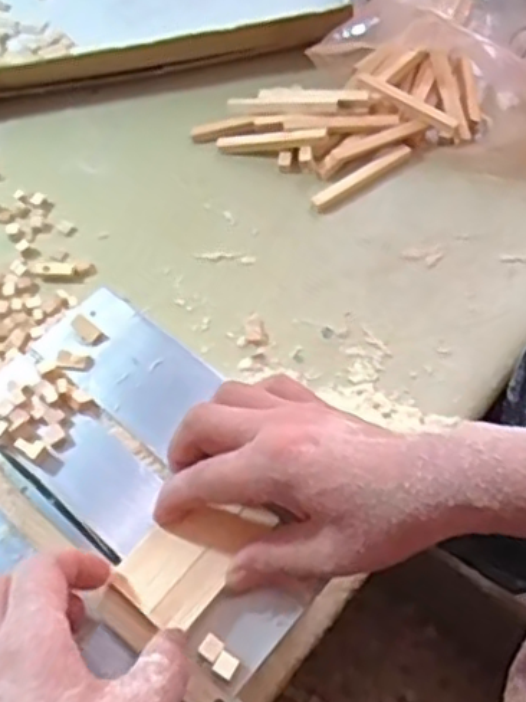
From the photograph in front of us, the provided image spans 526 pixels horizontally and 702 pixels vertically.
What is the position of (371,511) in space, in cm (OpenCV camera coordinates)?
(4.8, 7.0, 37.6)

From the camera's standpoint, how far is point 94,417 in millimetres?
483

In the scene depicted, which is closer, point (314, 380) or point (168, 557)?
point (168, 557)

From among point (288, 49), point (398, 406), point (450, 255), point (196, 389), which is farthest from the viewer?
point (288, 49)

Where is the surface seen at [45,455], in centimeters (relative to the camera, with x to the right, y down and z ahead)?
(-12.1, 5.7, 47.0)

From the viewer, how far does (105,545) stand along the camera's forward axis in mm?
448

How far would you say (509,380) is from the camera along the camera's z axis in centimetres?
57.8

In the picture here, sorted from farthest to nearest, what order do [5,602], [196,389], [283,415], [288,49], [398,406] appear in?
[288,49], [398,406], [196,389], [283,415], [5,602]

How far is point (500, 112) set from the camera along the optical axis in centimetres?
69.6

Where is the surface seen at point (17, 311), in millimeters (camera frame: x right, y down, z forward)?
(-184, -30, 623)

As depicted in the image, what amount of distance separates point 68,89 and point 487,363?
0.437m

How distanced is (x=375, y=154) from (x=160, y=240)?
0.630 ft

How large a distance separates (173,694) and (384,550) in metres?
0.108

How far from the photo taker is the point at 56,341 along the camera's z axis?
508 millimetres

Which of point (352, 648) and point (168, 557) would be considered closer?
point (168, 557)

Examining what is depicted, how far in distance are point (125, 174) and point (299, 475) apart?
40.0 centimetres

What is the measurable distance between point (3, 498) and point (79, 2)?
537mm

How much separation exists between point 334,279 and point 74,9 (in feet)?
1.306

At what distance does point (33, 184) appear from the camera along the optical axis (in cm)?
69.7

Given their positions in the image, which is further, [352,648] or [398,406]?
[352,648]

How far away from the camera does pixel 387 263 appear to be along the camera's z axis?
0.633 m

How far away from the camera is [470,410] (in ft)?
1.872

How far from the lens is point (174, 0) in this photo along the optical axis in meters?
0.801
